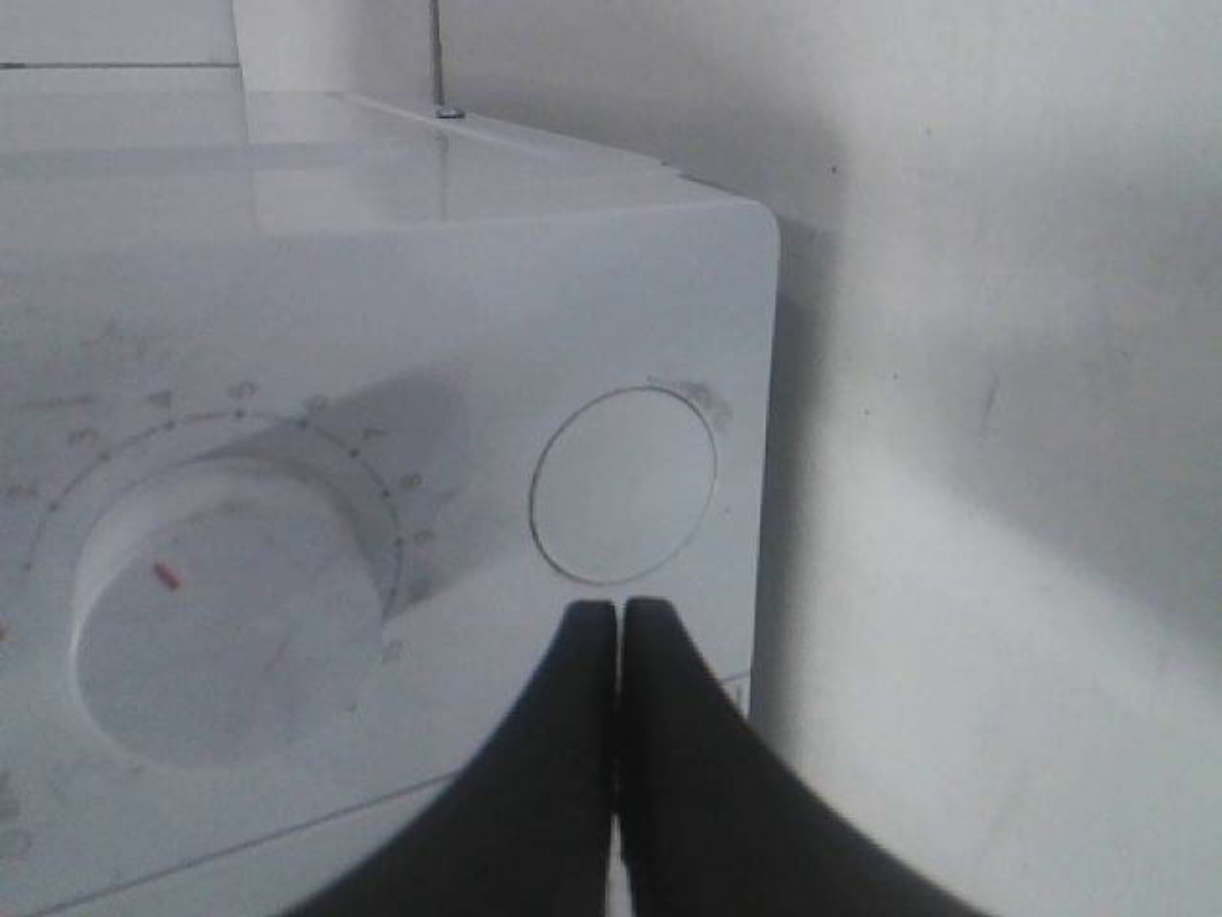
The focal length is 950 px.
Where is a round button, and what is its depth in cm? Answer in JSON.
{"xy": [623, 484], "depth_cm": 15.9}
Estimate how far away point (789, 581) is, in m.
0.201
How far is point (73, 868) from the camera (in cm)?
13.8
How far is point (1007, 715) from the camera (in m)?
0.150
